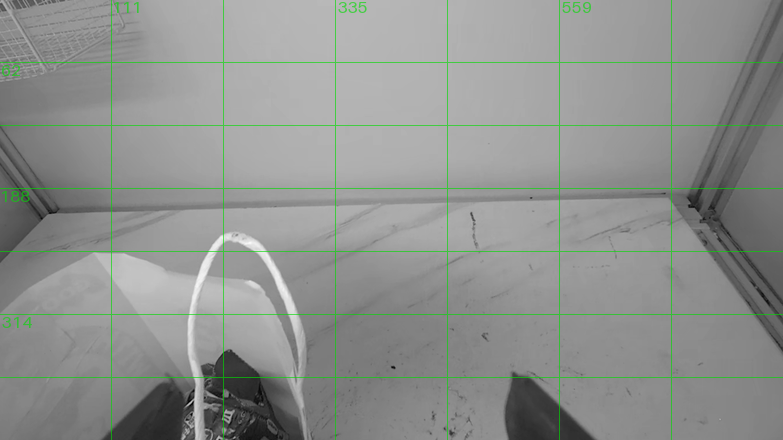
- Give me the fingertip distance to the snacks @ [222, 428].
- 9.6 in
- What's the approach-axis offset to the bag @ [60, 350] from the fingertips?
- 5.3 in
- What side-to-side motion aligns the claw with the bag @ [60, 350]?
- left by 7.6 in
